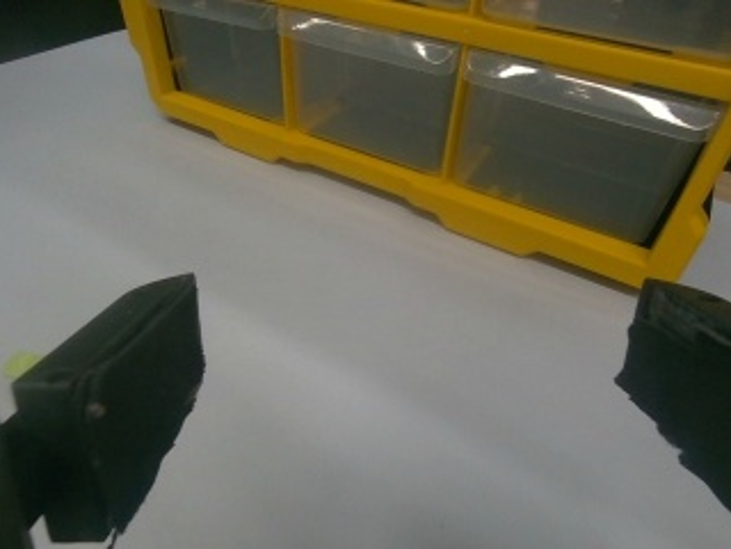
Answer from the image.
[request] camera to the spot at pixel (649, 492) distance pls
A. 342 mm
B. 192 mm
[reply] B. 192 mm
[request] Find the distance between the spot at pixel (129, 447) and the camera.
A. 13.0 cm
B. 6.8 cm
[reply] B. 6.8 cm
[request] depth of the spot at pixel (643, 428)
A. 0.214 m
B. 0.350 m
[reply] A. 0.214 m
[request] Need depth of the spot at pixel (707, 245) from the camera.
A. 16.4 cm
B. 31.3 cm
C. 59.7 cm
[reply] B. 31.3 cm
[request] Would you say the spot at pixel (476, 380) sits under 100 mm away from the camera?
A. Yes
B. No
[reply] B. No
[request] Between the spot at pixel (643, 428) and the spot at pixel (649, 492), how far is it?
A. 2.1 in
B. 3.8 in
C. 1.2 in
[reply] C. 1.2 in
